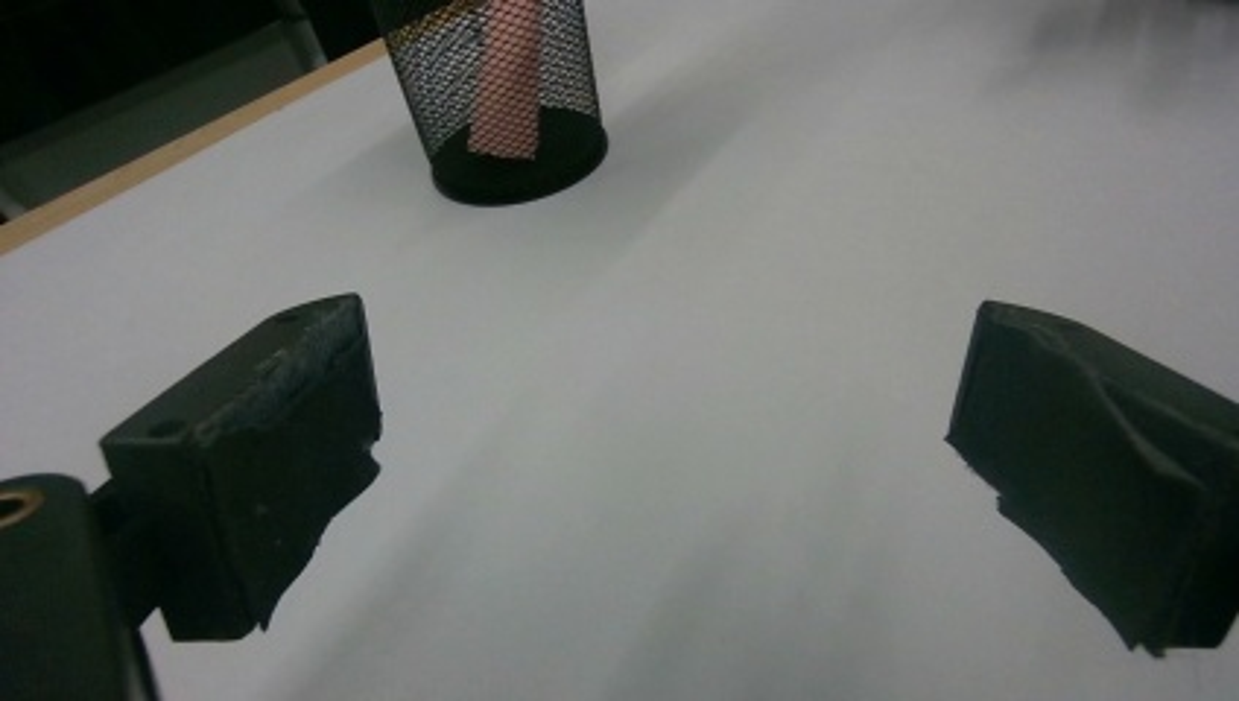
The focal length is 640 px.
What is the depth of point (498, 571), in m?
0.149
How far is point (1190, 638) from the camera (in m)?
0.063
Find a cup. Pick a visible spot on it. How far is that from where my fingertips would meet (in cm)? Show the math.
Where the fingertips would meet: at (676, 361), depth ≈ 11.2 cm
Cup: at (509, 100), depth ≈ 25.0 cm
Ahead = object depth - fingertip depth = 25.0 - 11.2 = 13.8 cm
Right of the fingertips ≈ -5.3 cm
Down from the fingertips ≈ -10.1 cm
Distance = sqrt(ahead^2 + right^2 + down^2) = sqrt(13.8^2 + (-5.3)^2 + (-10.1)^2) = 17.9 cm
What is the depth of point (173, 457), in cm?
5.9
